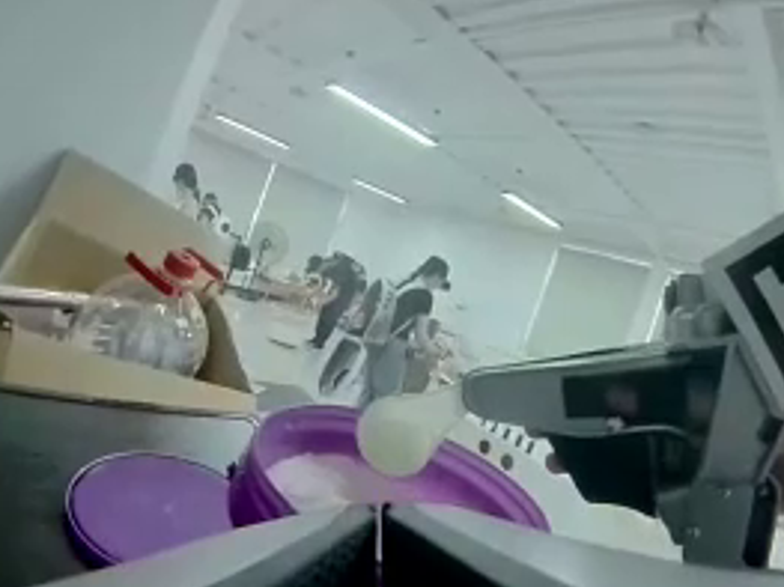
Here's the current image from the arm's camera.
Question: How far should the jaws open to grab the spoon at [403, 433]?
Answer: 5.4 cm

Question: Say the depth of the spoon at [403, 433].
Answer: 24.8 cm

